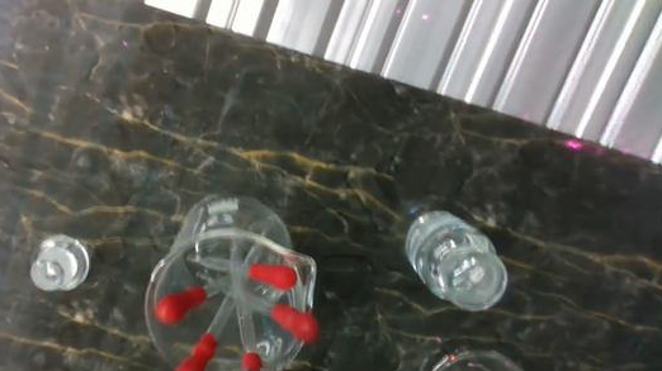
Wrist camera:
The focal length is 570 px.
Measured across, the small vial at pixel (58, 272) comes to 34 mm.
As the crow flies, the red bulb at pixel (275, 274) to the small vial at pixel (58, 272) is 170 mm.
In camera coordinates, the red bulb at pixel (275, 274) has a depth of 299 mm.
